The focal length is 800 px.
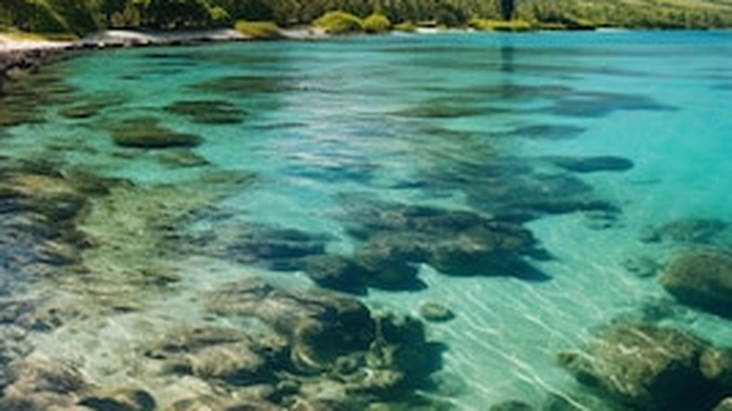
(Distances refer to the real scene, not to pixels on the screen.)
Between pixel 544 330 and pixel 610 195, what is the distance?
10.8 metres

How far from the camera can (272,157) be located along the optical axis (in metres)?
30.0

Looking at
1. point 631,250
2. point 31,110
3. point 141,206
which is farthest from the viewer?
point 31,110

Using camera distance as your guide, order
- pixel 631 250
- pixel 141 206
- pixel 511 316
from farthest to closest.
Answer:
pixel 141 206 > pixel 631 250 > pixel 511 316

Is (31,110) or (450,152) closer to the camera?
(450,152)

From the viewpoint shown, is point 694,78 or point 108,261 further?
point 694,78

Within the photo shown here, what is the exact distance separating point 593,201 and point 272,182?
32.8ft

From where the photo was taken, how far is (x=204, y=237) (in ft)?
63.9

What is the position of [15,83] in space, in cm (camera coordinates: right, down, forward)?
(-2403, -854, 5734)

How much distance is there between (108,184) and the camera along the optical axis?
82.4 feet

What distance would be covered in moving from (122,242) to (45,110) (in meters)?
26.6

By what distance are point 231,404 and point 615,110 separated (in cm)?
3863

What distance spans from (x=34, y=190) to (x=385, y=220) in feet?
35.0

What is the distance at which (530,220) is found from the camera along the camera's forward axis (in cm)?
2102

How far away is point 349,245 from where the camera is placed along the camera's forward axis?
62.4 feet

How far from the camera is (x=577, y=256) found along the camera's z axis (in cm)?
1836

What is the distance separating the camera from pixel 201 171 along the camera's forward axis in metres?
27.3

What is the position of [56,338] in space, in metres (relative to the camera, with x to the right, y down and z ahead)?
(-4.97, 2.14, 13.56)

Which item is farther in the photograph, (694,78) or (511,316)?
(694,78)

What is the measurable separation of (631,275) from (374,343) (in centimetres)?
661

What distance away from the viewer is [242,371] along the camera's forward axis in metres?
12.5

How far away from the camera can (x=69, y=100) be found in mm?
47416

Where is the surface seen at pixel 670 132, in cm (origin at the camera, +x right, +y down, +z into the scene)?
(1466, -350, 3711)
